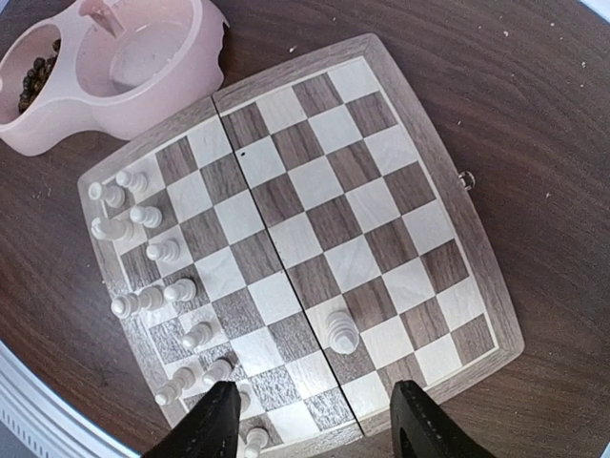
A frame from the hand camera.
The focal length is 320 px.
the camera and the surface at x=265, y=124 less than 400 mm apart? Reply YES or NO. YES
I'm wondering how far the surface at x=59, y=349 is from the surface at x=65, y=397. about 55 mm
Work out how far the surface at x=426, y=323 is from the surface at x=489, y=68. about 240 mm
